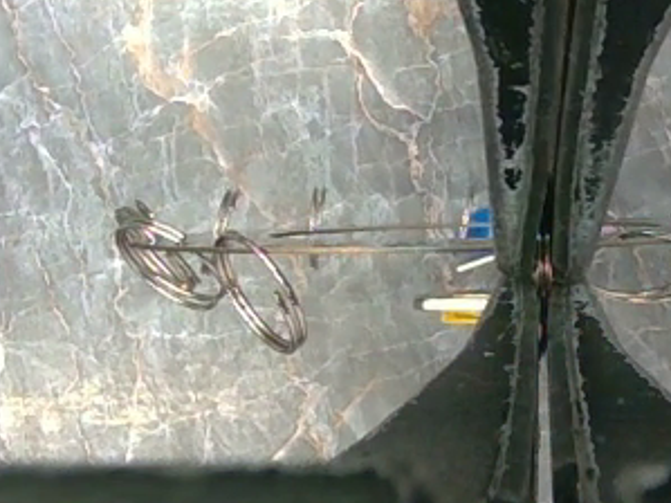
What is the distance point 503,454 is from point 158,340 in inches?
10.16

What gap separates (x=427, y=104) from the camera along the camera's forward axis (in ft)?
1.053

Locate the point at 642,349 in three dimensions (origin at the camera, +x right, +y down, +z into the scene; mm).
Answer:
(105, 34, 321)

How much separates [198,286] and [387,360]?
2.54 inches

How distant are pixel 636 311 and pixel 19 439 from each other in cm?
20.0

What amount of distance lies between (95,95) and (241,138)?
4.7 centimetres

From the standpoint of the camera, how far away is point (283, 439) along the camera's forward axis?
329 millimetres

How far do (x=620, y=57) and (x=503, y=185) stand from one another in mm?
24

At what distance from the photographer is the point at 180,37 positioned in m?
0.325

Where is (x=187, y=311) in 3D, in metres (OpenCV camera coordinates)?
(-0.045, 0.018, 0.330)

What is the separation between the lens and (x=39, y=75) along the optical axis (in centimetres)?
32.9

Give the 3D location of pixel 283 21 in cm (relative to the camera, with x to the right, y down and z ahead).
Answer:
(-1.6, -7.5, 32.3)

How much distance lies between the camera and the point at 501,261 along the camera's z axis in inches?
5.18

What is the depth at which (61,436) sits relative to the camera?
1.095ft

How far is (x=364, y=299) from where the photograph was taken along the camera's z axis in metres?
0.326

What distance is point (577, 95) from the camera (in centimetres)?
10.4

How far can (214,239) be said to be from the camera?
32.8 centimetres
